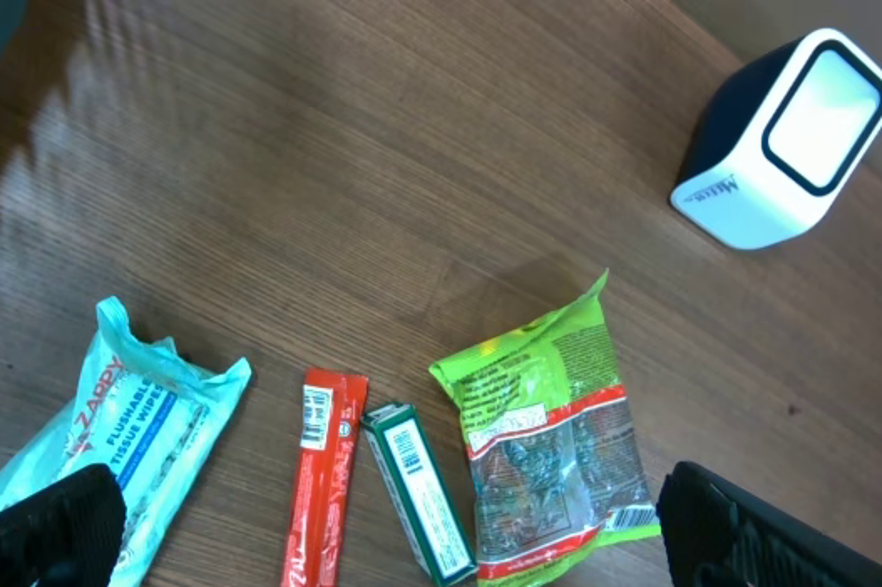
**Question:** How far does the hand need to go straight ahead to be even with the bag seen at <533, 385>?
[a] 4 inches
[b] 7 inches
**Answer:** [b]

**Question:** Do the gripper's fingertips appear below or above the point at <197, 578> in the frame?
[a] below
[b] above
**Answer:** [b]

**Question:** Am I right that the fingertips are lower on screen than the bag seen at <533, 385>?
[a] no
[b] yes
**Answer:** [b]

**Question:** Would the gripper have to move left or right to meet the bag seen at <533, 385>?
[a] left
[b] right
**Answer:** [b]

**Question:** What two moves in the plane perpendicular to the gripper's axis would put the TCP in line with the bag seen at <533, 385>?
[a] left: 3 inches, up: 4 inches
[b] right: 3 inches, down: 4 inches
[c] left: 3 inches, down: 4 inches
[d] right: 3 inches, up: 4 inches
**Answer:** [b]

